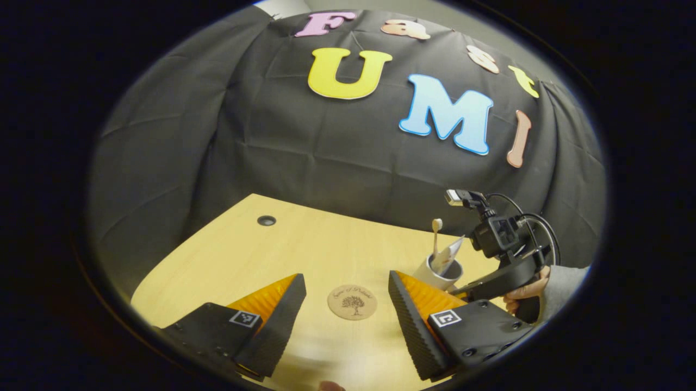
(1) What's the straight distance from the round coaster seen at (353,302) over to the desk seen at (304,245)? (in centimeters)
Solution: Approx. 21.8 cm.
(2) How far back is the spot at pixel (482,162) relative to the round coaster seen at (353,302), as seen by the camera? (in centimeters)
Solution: Approx. 29.6 cm.
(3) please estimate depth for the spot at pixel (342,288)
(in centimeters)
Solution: Approx. 32.2 cm.
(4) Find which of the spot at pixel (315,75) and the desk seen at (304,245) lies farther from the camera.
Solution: The spot at pixel (315,75).
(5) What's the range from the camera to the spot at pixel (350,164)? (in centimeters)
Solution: Approx. 67.3 cm.
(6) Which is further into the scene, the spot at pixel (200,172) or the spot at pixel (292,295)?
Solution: The spot at pixel (200,172).
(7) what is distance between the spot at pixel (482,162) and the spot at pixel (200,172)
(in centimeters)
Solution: Approx. 139.9 cm.
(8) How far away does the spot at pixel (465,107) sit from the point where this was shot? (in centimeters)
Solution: Approx. 51.7 cm.
